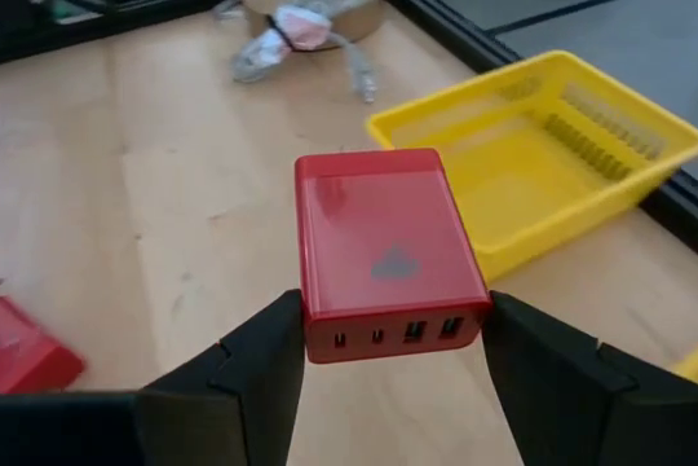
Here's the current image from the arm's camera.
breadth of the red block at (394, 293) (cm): 4
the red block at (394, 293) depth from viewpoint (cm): 10
